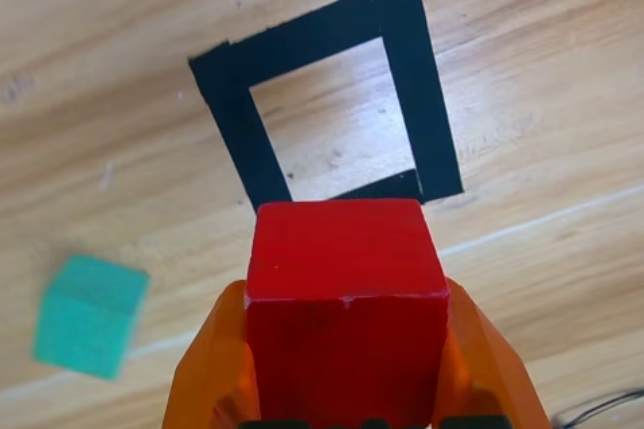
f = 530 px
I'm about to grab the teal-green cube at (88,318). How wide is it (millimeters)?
about 42 millimeters

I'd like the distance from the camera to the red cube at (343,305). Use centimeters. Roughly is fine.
about 11 centimeters

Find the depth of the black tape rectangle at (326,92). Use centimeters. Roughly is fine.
about 24 centimeters

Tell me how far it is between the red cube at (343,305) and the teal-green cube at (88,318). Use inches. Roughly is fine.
about 7 inches

